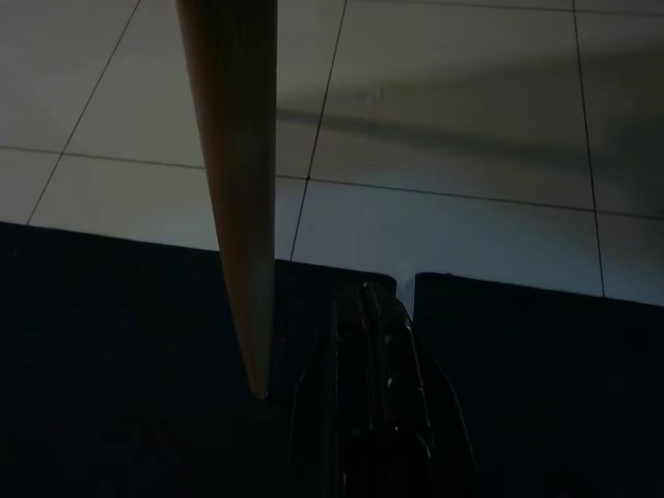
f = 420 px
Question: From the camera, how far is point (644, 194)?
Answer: about 0.850 m

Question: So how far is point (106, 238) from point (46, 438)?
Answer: about 0.379 m

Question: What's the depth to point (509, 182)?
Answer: about 0.875 m

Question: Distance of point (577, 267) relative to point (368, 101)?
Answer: about 0.560 m

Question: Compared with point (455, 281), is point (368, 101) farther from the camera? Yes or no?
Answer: yes

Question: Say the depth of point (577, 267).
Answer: about 0.796 m

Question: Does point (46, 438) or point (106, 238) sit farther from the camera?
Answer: point (106, 238)

